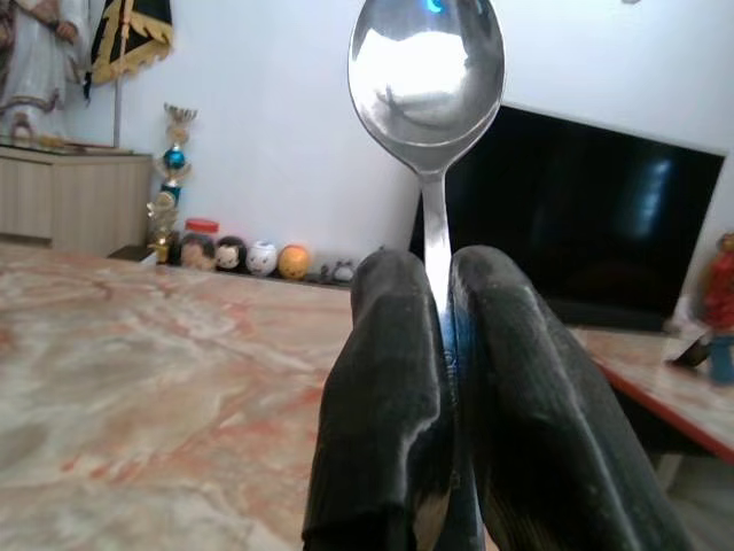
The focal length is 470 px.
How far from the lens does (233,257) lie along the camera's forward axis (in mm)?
1437

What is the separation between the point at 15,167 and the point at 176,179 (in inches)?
22.95

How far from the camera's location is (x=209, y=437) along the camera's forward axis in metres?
0.393

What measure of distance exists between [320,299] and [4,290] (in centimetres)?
47.1

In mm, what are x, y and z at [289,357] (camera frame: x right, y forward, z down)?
(-92, 575, 106)

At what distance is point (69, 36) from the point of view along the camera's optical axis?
1147 millimetres

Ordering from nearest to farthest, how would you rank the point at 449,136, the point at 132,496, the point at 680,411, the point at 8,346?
the point at 449,136
the point at 132,496
the point at 8,346
the point at 680,411

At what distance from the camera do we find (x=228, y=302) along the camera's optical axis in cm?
74.1

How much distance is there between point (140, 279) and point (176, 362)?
12.82 inches

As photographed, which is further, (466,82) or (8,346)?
(8,346)

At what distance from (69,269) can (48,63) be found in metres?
0.699

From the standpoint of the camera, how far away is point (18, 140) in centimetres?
103.5

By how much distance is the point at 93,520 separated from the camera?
291mm

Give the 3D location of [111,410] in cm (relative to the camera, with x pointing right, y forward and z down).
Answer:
(-22.4, 40.7, 12.3)

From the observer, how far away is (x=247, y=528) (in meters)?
0.305

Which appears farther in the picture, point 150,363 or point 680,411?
point 680,411

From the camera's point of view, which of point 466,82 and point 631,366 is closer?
point 466,82

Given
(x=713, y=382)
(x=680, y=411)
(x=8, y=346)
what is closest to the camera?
(x=8, y=346)

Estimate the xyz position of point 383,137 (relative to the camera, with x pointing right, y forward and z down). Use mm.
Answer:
(5, 115, -34)

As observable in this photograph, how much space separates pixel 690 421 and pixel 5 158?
1.220m

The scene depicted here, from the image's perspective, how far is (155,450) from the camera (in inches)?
14.37

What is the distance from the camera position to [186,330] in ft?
1.973

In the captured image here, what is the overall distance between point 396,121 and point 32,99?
1.353 metres
